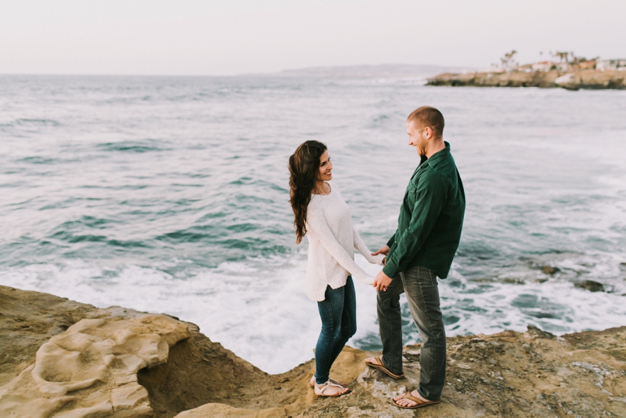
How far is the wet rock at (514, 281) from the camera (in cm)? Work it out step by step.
Edge pixels: (500, 280), (524, 282)
True span ~ 40.2 cm
Span in the image = sqrt((524 - 500)**2 + (282 - 280)**2) = 24 px
Focal length ~ 410 px
Distance = focal length * true span / span in the image = 410 * 40.2 / 24 = 686.8 cm
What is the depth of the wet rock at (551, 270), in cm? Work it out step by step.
Edge pixels: (540, 268), (560, 270)
True span ~ 34.2 cm
Span in the image = sqrt((560 - 540)**2 + (270 - 268)**2) = 20 px
Distance = focal length * true span / span in the image = 410 * 34.2 / 20 = 701.1 cm
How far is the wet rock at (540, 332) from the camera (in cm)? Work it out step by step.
Edge pixels: (527, 325), (555, 337)
True span ~ 31.9 cm
Span in the image = sqrt((555 - 527)**2 + (337 - 325)**2) = 30 px
Distance = focal length * true span / span in the image = 410 * 31.9 / 30 = 436.0 cm
